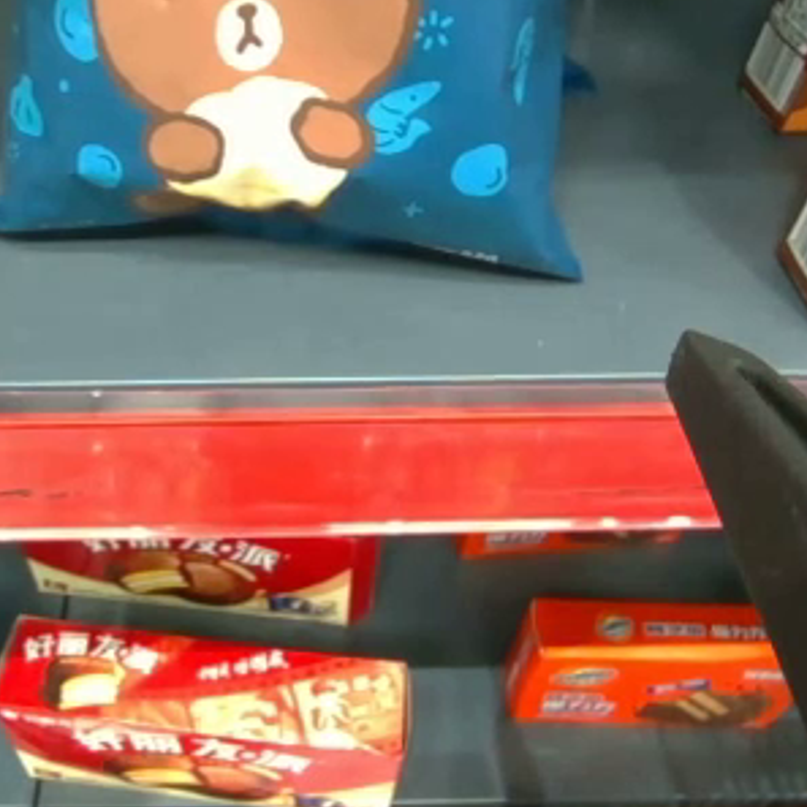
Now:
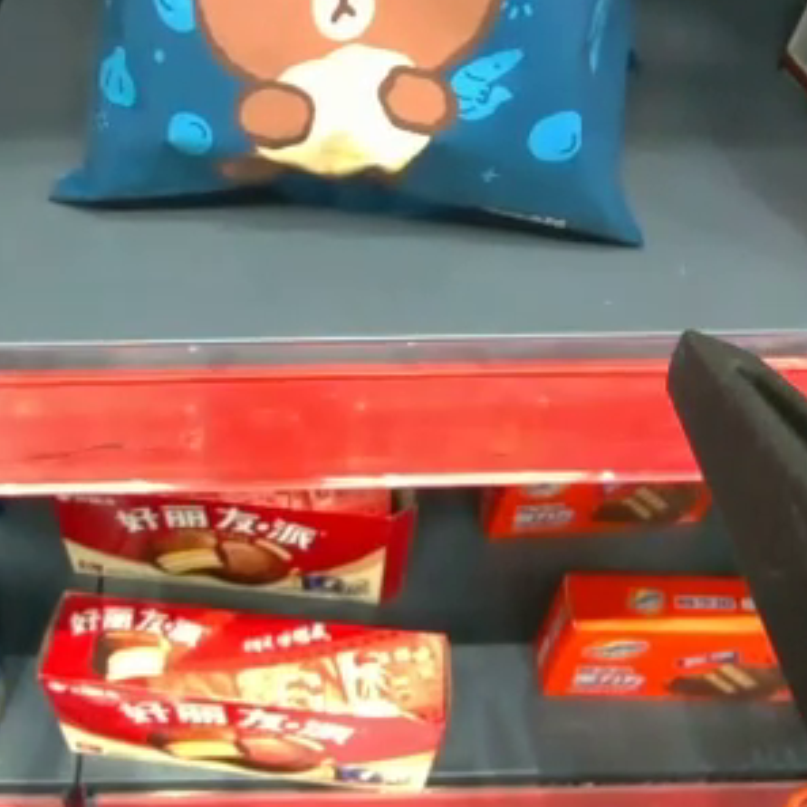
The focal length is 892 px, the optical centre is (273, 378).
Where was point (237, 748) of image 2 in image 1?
[195, 776]
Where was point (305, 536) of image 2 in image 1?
[269, 558]
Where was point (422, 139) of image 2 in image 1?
[339, 174]
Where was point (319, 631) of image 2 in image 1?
[277, 659]
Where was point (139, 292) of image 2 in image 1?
[49, 330]
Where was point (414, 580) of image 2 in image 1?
[382, 602]
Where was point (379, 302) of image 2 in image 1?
[298, 342]
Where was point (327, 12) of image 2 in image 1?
[232, 42]
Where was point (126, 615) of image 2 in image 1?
[81, 640]
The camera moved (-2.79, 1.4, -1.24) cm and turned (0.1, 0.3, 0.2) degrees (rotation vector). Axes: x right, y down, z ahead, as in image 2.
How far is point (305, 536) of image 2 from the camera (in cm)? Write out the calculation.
Same point in image 1: (269, 558)
Lens distortion: small
Without the rotation = (269, 558) rotated by (-0.1, -0.3, -0.2) degrees = (265, 560)
Shift in x = 265 - 305 = -40 px
Pixels from centre = 265 - 273 = -8 px
Depth = (focal length * move right - pixels from centre * move ahead) / shift = (892 * (-2.79) - (-8) * (-1.24)) / (-40) = (-2488.68 - 9.92) / (-40) = -2498.6 / (-40) = 62.5 cm
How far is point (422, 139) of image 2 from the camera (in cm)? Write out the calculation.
Same point in image 1: (339, 174)
Lens distortion: small
Without the rotation = (339, 174) rotated by (-0.1, -0.3, -0.2) degrees = (334, 175)
Shift in x = 334 - 422 = -88 px
Pixels from centre = 334 - 273 = 61 px
Depth = (focal length * move right - pixels from centre * move ahead) / shift = (892 * (-2.79) - 61 * (-1.24)) / (-88) = (-2488.68 - (-75.64)) / (-88) = -2413.04 / (-88) = 27.4 cm
